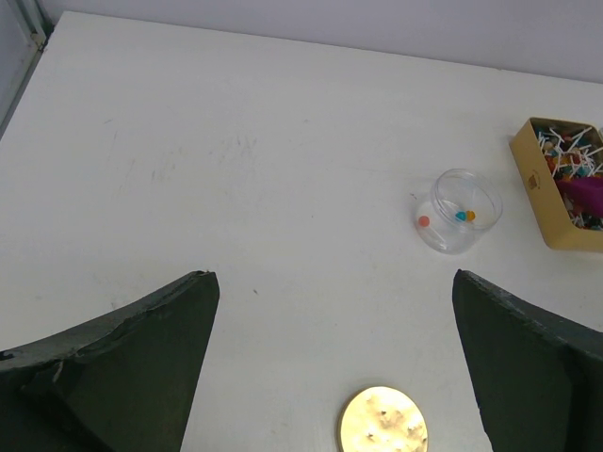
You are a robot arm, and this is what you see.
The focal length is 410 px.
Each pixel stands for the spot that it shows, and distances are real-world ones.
1. How far apart, point to point, are the spot at pixel (x=424, y=354) and the spot at pixel (x=292, y=203)? Answer in a sentence.
As the crow flies, the spot at pixel (x=424, y=354) to the spot at pixel (x=292, y=203) is 22.5 cm.
2. Find the real distance, not the image one, between the spot at pixel (x=448, y=356) and the spot at pixel (x=114, y=403). Answer in a sentence.
A string stretched from the spot at pixel (x=448, y=356) to the spot at pixel (x=114, y=403) would measure 39.0 cm.
3. Can you tell how far the spot at pixel (x=114, y=403) is from the camera? Answer in a sentence.
The photo places the spot at pixel (x=114, y=403) at a depth of 8.6 cm.
4. Where along the depth axis is the spot at pixel (x=255, y=283), counting from the camera? Answer in a sentence.
The distance between the lens and the spot at pixel (x=255, y=283) is 43.4 cm.
5. Which one's nearer, the spot at pixel (x=292, y=203) or the spot at pixel (x=424, y=354)? Answer in a sentence.
The nearer to the camera, of the spot at pixel (x=292, y=203) and the spot at pixel (x=424, y=354), is the spot at pixel (x=424, y=354).
